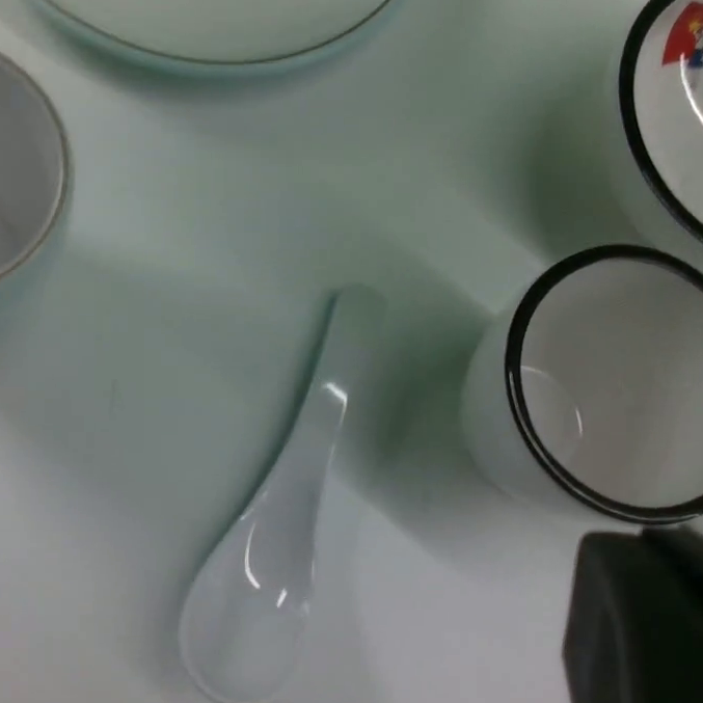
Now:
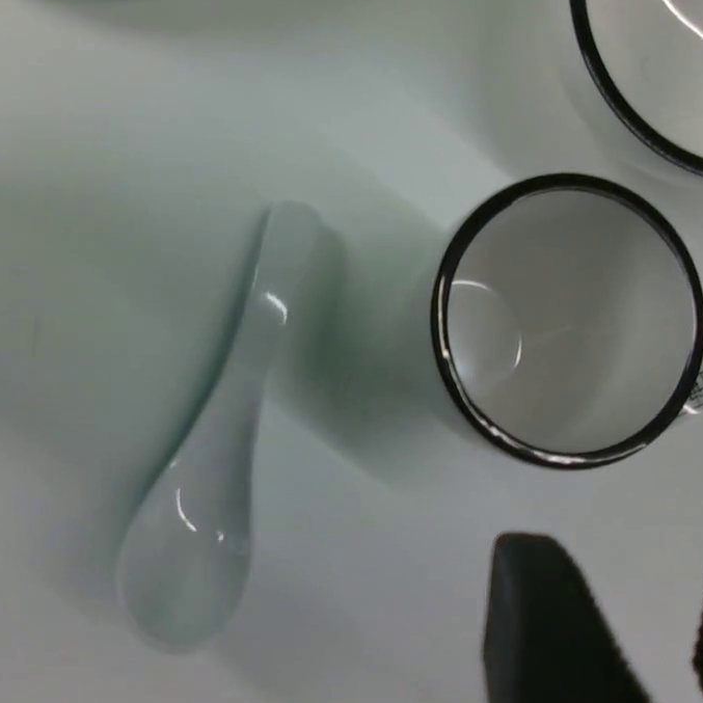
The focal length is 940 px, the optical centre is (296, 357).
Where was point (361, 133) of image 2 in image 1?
[424, 230]
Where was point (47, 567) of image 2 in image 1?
[106, 625]
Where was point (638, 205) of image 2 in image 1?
[692, 276]
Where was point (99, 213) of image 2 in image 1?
[180, 287]
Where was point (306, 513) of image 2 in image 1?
[366, 587]
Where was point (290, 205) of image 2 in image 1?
[357, 289]
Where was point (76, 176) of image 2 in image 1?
[161, 252]
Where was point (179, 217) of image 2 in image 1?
[253, 295]
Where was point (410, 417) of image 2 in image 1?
[469, 498]
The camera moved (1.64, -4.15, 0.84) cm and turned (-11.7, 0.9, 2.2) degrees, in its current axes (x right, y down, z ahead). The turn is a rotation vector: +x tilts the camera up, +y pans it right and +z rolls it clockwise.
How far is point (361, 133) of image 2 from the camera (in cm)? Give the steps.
Same point in image 1: (424, 230)
Lens distortion: small
Without the rotation = (424, 230) rotated by (11.7, -0.9, -2.2) degrees = (406, 22)
Shift in y = 22 − 133 = -111 px
Pixels from centre = 22 − 357 = -335 px
Depth = (focal length × move down − pixels from centre × move ahead) / shift = (940 × (-4.15) − (-335) × 0.84) / (-111) = (-3901 − (-281.4)) / (-111) = -3619.6 / (-111) = 32.6 cm
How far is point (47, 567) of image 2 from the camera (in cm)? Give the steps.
Same point in image 1: (106, 625)
Lens distortion: small
Without the rotation = (106, 625) rotated by (11.7, -0.9, -2.2) degrees = (104, 434)
Shift in y = 434 − 567 = -133 px
Pixels from centre = 434 − 357 = 77 px
Depth = (focal length × move down − pixels from centre × move ahead) / shift = (940 × (-4.15) − 77 × 0.84) / (-133) = (-3901 − 64.68) / (-133) = -3965.68 / (-133) = 29.8 cm
